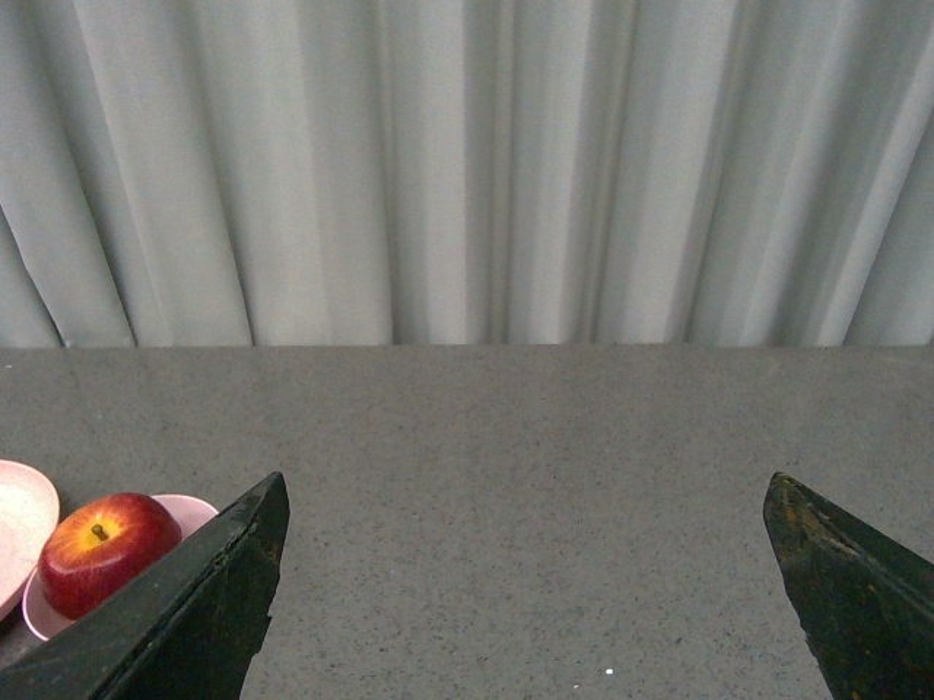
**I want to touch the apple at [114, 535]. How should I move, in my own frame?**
Left: 229 mm / down: 208 mm / forward: 179 mm.

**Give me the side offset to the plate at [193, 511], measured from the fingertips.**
Left: 215 mm.

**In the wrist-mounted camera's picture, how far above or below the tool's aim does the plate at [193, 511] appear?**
Down: 249 mm.

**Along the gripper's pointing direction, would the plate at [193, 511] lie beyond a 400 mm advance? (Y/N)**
N.

